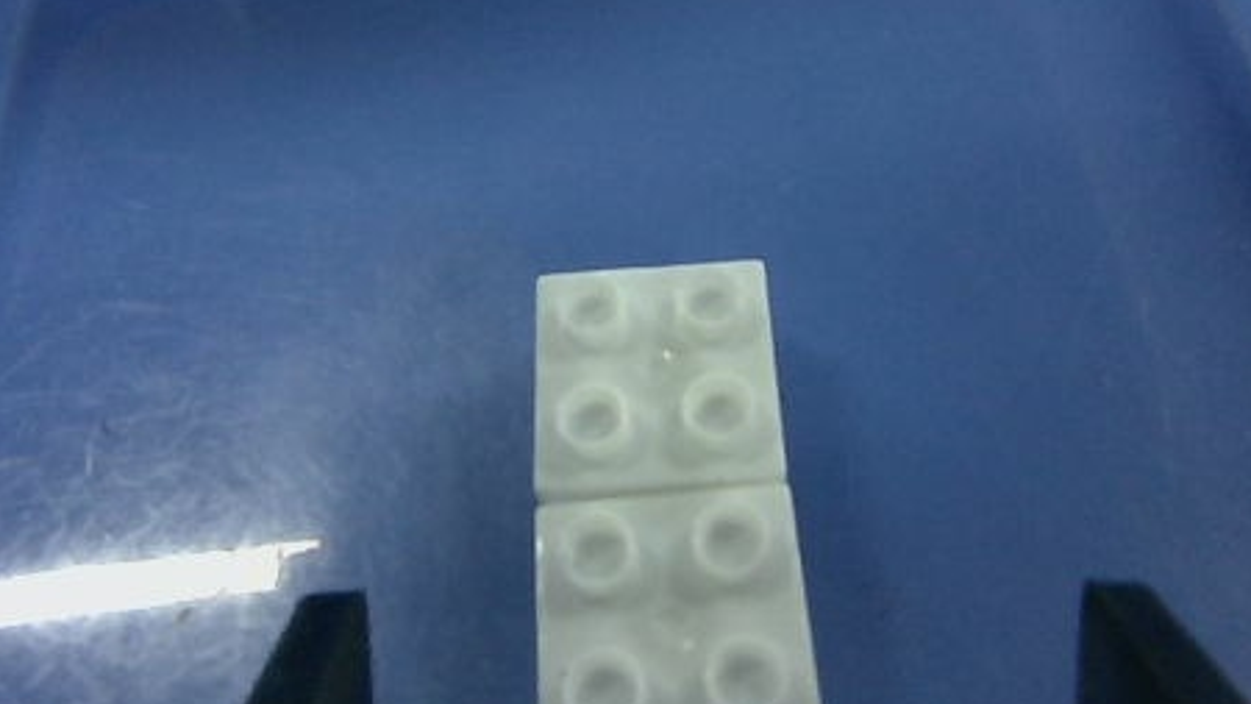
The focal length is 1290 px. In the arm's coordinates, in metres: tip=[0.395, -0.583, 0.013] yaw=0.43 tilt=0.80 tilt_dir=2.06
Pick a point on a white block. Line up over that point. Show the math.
White block: at (676, 658)
Spot straight below the gripper: (717, 630)
Gap right in the picture ~ -0.004 m
Gap up in the picture ~ -0.007 m
Picture right, in the arm's axes = (cos(yaw), sin(yaw)) = (cos(0.43), sin(0.43)) = (0.909, 0.417)
Picture up, in the arm's axes = (-sin(yaw), cos(yaw)) = (-0.417, 0.909)
Move = gap right * picture right + gap up * picture up = -0.004 * (0.909, 0.417) + (-0.007) * (-0.417, 0.909) = (-0.001, -0.008) m
Goal = tip + move = (0.395, -0.583) + (-0.001, -0.008) = (0.394, -0.591) m
Length of the move = sqrt((-0.001)**2 + (-0.008)**2) = 0.008 m
Lined up to begin with (within 0.02 m)? 0.008 < 0.02, so yes
